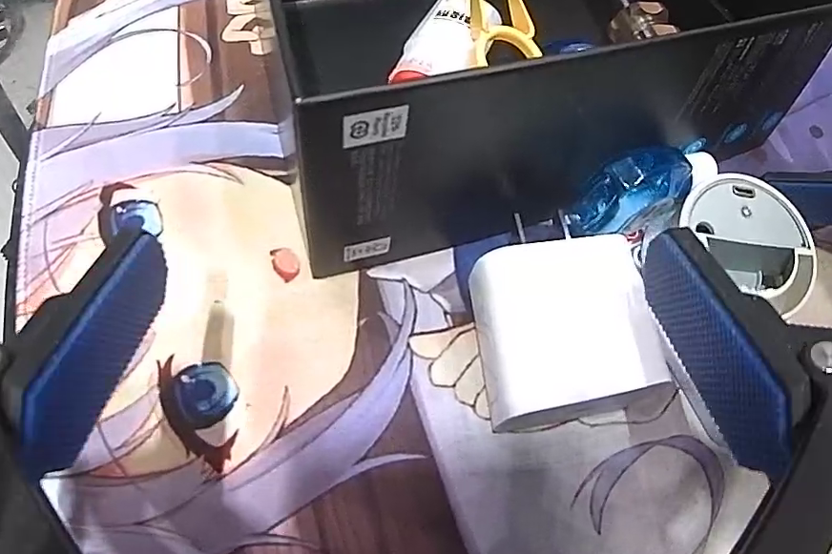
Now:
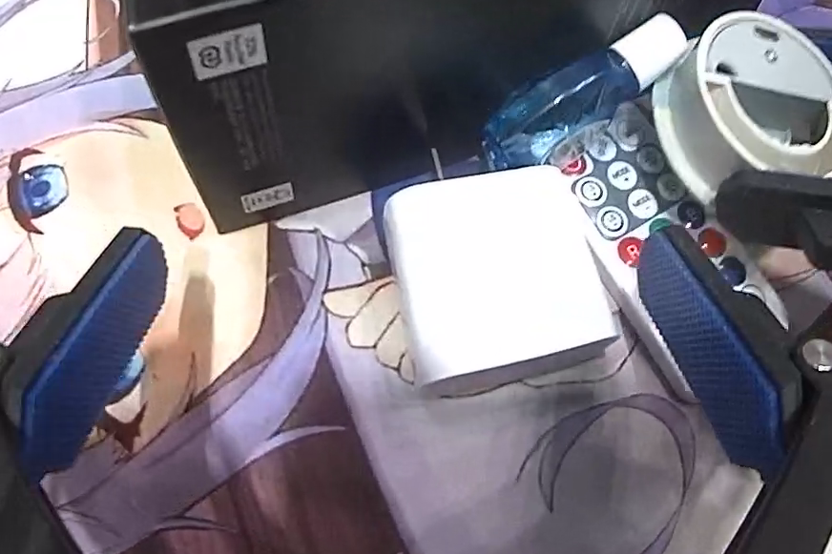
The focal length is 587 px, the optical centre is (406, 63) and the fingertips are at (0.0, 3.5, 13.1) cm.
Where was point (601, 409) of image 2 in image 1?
[646, 446]
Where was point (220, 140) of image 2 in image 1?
[342, 199]
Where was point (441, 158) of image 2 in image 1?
[522, 223]
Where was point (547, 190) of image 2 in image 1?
[613, 256]
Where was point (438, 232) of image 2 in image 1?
[522, 289]
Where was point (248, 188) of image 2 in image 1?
[352, 240]
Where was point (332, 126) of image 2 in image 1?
[433, 191]
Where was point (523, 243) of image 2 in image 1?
[593, 301]
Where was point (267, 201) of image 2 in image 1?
[365, 252]
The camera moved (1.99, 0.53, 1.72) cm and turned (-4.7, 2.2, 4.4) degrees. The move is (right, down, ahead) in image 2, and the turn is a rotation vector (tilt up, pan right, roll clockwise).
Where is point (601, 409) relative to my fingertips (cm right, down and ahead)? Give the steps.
In image 1: (646, 446)
Lens distortion: too large to triangulate
Depth: about 11.5 cm
Right of the camera: about 4.6 cm
Down from the camera: about 8.1 cm
From the fingertips = (right, down, depth) - fingertips = (4.6, 8.1, 11.5) - (0.0, 3.5, 13.1) = (4.6, 4.6, -1.6) cm
Would closing now pinch that exact spot? no
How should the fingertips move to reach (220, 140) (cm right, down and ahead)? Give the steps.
In image 1: (342, 199)
Lens distortion: small
Without the rotation = (342, 199) rotated by (4.7, -2.2, -4.4) degrees = (329, 155)
Shift in x = 329 - 220 = 109 px
Pixels from centre = 329 - 406 = -77 px
Depth = (focal length * move right - pixels from centre * move ahead) / shift = (587 * 1.99 - (-77) * 1.72) / 109 = (1168.13 - (-132.44)) / 109 = 1300.57 / 109 = 11.9 cm
Right of the camera = (x - centre x) * depth / focal length = (220 - 406) * 11.9 / 587 = -3.8 cm
Down from the camera = (y - centre y) * depth / focal length = (140 - 63) * 11.9 / 587 = 1.6 cm
From the fingertips = (right, down, depth) - fingertips = (-3.8, 1.6, 11.9) - (0.0, 3.5, 13.1) = (-3.8, -1.9, -1.2) cm
Would closing now pinch that exact spot? no
